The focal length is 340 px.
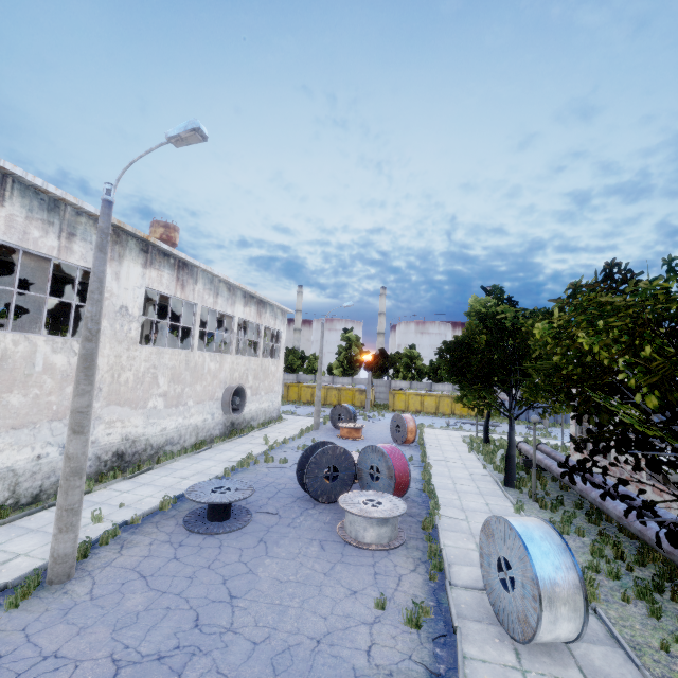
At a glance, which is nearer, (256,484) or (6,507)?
(6,507)

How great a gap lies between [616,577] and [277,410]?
81.9 feet

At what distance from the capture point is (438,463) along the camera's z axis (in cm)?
1894

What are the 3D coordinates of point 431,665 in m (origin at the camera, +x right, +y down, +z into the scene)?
(1.56, 5.48, 5.69)

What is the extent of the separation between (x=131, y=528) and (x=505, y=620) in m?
9.74

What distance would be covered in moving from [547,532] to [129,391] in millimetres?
15168

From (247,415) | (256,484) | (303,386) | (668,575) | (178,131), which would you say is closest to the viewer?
(178,131)

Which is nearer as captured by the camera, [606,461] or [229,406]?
[606,461]

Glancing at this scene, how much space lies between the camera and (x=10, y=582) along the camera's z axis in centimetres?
698

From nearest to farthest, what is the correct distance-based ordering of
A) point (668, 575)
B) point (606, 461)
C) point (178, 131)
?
point (178, 131) → point (668, 575) → point (606, 461)

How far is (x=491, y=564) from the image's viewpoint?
287 inches

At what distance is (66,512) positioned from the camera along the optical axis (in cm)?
733

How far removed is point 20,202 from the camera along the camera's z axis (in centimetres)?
1017

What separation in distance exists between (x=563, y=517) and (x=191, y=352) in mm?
17881

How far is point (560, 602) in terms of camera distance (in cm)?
581

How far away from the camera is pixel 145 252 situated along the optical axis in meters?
14.9

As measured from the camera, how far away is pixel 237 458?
1745 centimetres

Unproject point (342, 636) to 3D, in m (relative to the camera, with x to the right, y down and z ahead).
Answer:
(0.07, 5.50, 6.27)

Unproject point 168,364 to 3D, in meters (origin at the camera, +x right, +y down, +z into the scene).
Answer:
(-8.34, 1.27, 16.62)

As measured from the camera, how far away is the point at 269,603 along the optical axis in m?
7.02

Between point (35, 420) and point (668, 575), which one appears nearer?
point (668, 575)

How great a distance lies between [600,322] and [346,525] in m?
8.58

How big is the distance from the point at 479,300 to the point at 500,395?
26.9 meters
